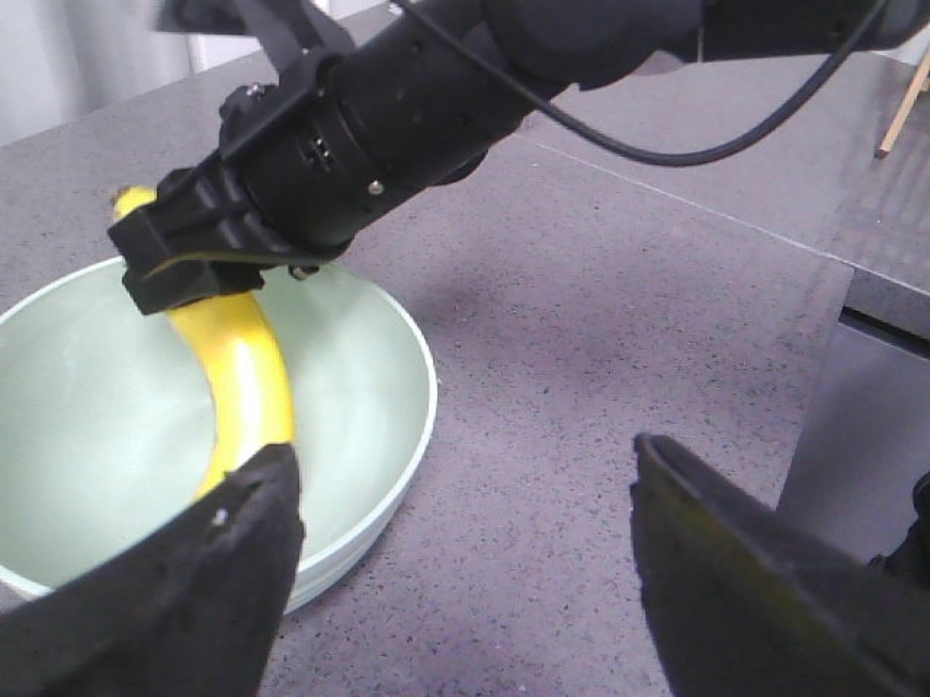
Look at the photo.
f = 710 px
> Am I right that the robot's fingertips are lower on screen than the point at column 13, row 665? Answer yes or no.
no
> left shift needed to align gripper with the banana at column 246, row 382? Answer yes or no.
yes
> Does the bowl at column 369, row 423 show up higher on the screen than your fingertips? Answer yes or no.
yes
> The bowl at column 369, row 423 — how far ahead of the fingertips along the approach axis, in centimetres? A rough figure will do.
around 23 centimetres
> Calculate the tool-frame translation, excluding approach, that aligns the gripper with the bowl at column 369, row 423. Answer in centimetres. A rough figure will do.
left by 5 centimetres / down by 11 centimetres
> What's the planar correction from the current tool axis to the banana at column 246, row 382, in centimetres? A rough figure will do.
left by 10 centimetres / down by 7 centimetres
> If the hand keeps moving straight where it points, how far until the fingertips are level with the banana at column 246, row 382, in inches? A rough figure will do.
around 8 inches
